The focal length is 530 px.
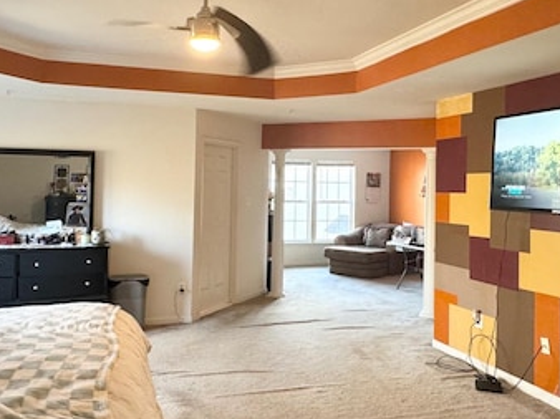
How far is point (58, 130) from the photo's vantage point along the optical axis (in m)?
5.28

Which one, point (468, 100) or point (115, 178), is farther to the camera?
point (115, 178)

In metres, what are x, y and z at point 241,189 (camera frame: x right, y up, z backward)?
(-0.49, 0.26, -6.53)

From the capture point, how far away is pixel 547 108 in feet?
12.0

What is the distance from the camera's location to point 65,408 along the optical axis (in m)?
1.73

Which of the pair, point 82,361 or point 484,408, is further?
point 484,408

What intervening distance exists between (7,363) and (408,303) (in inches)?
220

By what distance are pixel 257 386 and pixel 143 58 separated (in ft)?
9.28

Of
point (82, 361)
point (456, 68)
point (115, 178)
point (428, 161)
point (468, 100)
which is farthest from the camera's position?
point (428, 161)

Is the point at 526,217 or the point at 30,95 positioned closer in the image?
the point at 526,217

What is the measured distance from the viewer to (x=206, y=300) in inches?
240

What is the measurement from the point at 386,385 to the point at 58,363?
2.70 metres

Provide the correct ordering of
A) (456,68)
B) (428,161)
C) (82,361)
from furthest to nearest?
(428,161) > (456,68) > (82,361)

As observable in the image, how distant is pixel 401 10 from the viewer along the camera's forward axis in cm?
325

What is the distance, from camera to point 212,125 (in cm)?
589

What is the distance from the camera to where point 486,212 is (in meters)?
4.47

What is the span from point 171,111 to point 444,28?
3.07 m

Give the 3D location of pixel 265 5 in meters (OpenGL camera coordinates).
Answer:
(-0.09, 1.24, -3.16)

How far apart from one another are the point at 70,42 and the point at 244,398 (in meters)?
2.95

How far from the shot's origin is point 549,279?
12.7 ft

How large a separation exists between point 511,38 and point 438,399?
2467 millimetres

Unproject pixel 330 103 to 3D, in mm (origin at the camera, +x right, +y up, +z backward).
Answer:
(484, 1042, -5151)

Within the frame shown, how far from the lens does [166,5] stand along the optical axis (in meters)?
3.15
